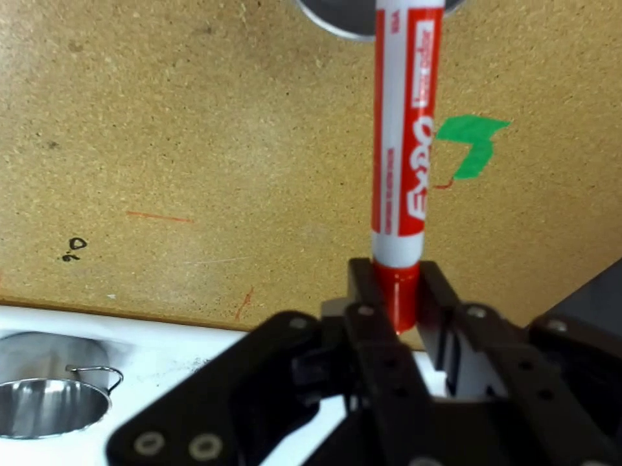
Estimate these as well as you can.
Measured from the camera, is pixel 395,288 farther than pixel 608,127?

no

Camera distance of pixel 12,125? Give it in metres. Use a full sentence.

The range from the camera to pixel 12,125 is 0.295 m.

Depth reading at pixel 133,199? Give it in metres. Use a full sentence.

From the lens, pixel 133,199 is about 0.359 m away.

